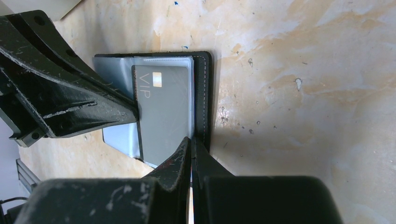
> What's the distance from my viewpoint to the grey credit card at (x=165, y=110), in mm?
Maybe 158 mm.
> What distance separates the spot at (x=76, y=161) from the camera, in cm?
32.7 cm from the camera.
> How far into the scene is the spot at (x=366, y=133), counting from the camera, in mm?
The depth is 91 mm.
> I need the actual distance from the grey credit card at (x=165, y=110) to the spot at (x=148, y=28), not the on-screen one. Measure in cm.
About 7.5 cm.
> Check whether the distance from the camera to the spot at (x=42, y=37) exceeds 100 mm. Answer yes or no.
Yes.
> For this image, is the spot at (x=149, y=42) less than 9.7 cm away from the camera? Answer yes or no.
No.
